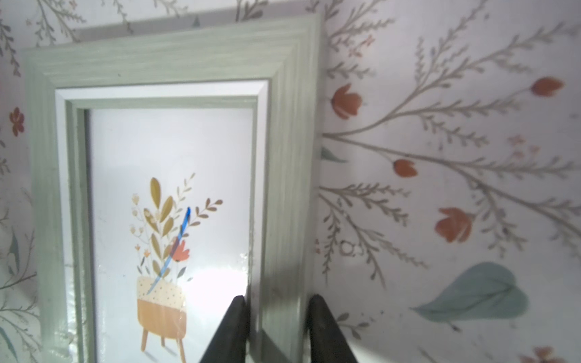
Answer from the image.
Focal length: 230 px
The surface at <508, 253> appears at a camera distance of 8.2 cm.
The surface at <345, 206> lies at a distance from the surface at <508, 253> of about 5.4 cm.
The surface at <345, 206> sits 9.3 cm from the camera.
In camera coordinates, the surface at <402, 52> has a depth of 8.4 cm.
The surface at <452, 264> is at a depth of 8.6 cm.
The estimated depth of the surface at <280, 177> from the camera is 8.6 cm.
